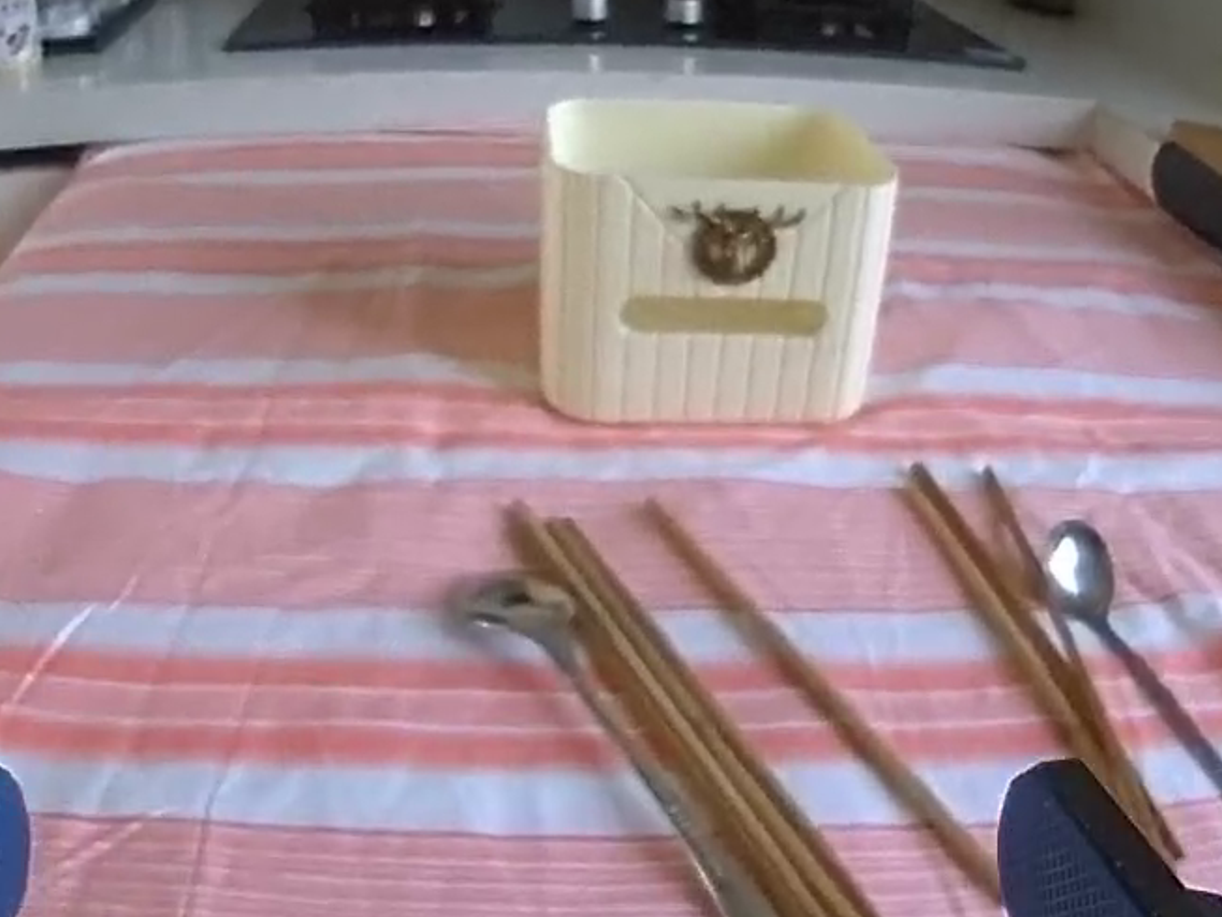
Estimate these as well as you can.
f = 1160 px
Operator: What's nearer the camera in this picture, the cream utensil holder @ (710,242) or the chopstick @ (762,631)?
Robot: The chopstick.
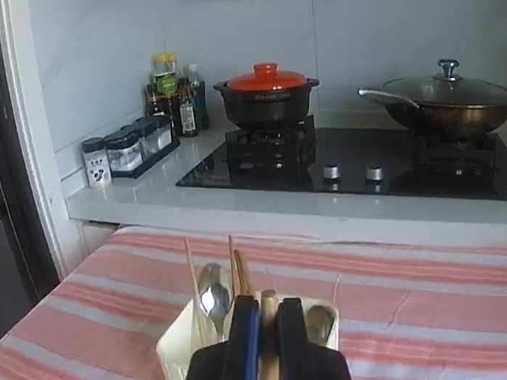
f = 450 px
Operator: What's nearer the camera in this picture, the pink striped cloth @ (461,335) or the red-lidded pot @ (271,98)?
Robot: The pink striped cloth.
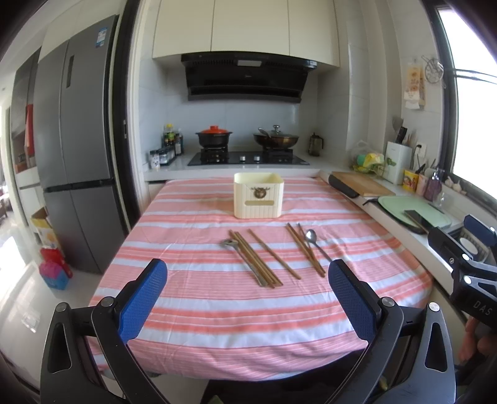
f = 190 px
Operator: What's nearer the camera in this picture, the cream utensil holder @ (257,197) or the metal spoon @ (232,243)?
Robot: The metal spoon.
